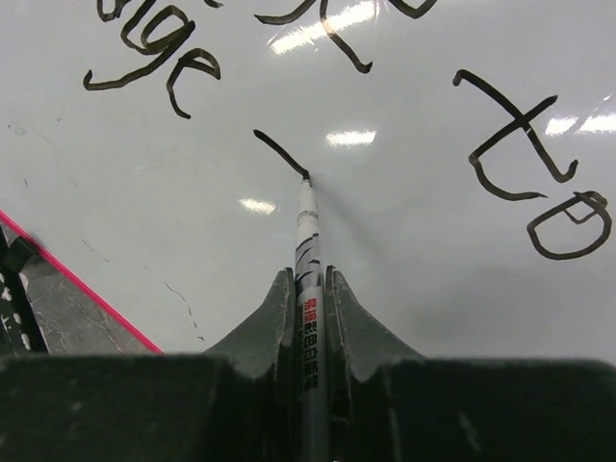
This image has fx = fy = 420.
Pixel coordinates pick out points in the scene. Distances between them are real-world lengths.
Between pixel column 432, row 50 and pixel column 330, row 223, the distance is 0.08 metres.
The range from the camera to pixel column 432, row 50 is 0.15 metres.
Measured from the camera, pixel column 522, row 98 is 0.15 metres away.
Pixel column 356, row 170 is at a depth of 0.18 metres.
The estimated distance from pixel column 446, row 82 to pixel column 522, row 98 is 0.03 metres.
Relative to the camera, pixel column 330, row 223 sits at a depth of 0.20 metres.
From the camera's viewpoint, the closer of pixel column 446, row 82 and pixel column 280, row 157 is pixel column 446, row 82.
